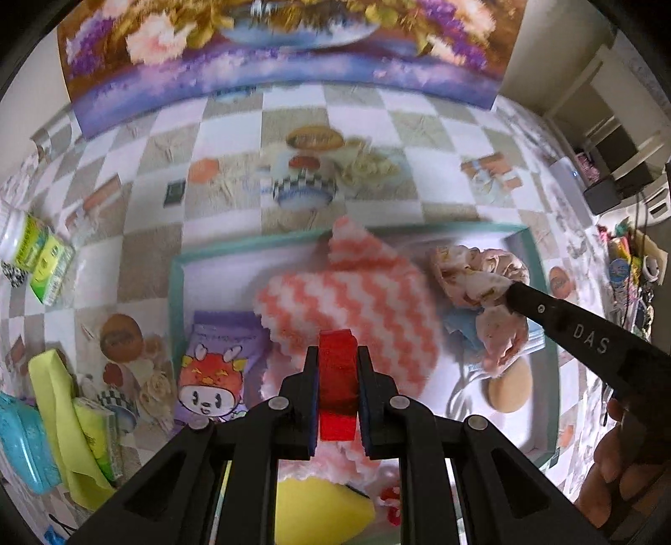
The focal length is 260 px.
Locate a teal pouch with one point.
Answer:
(21, 444)

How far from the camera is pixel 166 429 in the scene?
142mm

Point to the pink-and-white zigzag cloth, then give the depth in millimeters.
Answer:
(347,301), 147 millimeters

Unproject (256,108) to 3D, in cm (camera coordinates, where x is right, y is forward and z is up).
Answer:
(-8.1, 21.0, 18.6)

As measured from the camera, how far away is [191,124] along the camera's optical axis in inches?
7.82

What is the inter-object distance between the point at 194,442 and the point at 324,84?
33.0cm

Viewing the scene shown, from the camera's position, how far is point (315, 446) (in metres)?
0.07

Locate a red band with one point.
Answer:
(337,390)

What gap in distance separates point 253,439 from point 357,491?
139mm

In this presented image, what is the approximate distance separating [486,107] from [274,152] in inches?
12.57

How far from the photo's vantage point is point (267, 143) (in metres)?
0.20

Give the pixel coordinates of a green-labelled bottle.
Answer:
[29,251]

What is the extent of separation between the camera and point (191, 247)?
17.4 centimetres

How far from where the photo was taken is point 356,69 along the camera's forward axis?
0.711ft

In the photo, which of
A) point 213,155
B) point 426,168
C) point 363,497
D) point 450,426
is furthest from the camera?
point 426,168

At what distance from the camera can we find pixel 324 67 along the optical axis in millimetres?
211

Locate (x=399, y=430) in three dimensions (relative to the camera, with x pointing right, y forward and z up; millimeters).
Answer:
(20, 67, -43)

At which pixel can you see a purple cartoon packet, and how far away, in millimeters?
(214, 368), 118 millimeters

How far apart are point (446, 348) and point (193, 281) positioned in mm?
192

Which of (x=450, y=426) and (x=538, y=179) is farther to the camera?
(x=538, y=179)

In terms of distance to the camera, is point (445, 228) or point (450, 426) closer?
point (450, 426)

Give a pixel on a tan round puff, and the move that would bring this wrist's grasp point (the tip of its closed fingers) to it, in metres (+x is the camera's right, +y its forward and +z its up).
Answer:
(508,390), offset (0.141, 0.030, -0.049)

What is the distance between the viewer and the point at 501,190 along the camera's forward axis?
0.742 ft
